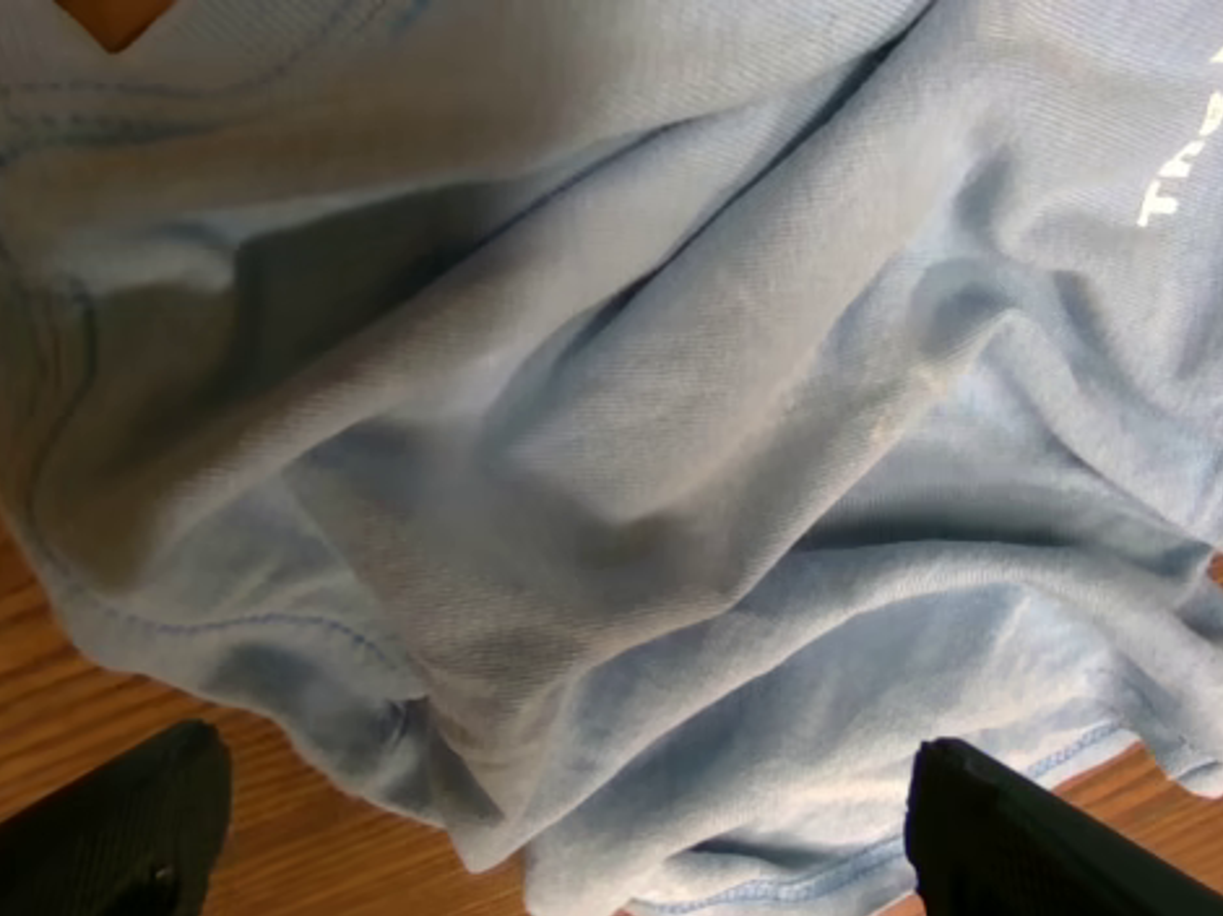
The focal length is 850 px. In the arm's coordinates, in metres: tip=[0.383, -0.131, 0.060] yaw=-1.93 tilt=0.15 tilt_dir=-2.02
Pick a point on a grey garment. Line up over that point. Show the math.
Grey garment: pixel (651, 389)
Where the gripper would land: (520, 515)
Offset right in the image ≈ 0.023 m
Offset up in the image ≈ 0.022 m
Image right, in the arm's axes = (cos(yaw), sin(yaw)) = (cos(-1.93), sin(-1.93)) = (-0.352, -0.936)
Image up, in the arm's axes = (-sin(yaw), cos(yaw)) = (0.936, -0.352)
Move = offset right · image right + offset up · image up = 0.023 · (-0.352, -0.936) + 0.022 · (0.936, -0.352) = (0.012, -0.029) m
New position = tip + move = (0.383, -0.131) + (0.012, -0.029) = (0.395, -0.160) m
Length of the move = √(0.012² + (-0.029)²) = 0.031 m
Lined up before moving (within 0.02 m)? 0.031 ≥ 0.02, so no
